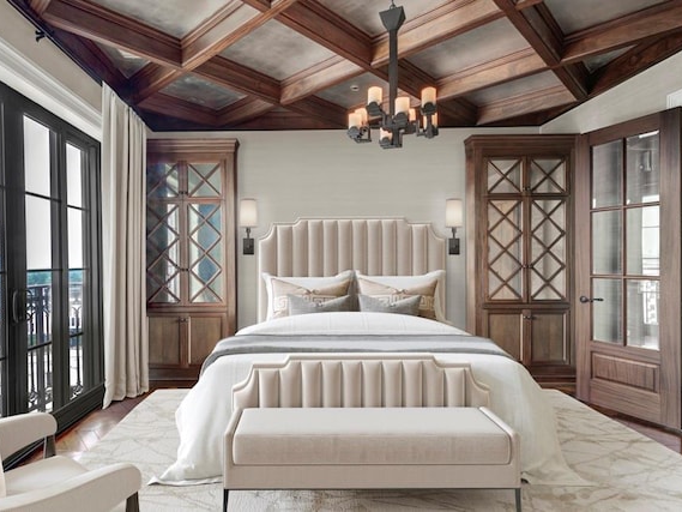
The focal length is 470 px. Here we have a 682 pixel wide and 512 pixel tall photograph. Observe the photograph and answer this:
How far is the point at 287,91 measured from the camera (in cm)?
416

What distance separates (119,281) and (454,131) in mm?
3608

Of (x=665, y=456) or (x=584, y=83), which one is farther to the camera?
(x=584, y=83)

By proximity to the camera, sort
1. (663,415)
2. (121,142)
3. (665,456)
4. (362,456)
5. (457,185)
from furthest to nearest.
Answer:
(457,185) → (121,142) → (663,415) → (665,456) → (362,456)

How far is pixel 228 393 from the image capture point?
2.53 meters

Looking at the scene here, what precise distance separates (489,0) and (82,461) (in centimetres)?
365

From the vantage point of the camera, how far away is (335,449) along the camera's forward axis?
204 centimetres

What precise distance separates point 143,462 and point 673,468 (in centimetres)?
312

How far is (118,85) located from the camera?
4.05 metres

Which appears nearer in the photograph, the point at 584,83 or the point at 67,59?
the point at 67,59

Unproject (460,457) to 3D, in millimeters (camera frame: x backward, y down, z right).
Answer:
(-2029, 882, 526)

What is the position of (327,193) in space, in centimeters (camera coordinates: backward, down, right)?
(-497, -67, -14)

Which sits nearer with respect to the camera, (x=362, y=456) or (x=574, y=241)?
(x=362, y=456)

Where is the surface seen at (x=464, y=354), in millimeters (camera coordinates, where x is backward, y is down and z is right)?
(-2641, 560, 705)

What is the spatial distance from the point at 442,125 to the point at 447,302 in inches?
74.3

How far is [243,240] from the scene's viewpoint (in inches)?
191

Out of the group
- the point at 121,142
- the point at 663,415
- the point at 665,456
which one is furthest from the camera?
the point at 121,142

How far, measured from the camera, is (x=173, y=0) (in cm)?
284

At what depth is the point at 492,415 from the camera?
7.34ft

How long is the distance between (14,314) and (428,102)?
2.83 m

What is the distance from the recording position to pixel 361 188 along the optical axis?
16.3 feet

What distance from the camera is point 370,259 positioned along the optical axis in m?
4.67

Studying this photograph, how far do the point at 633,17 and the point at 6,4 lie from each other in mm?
3828
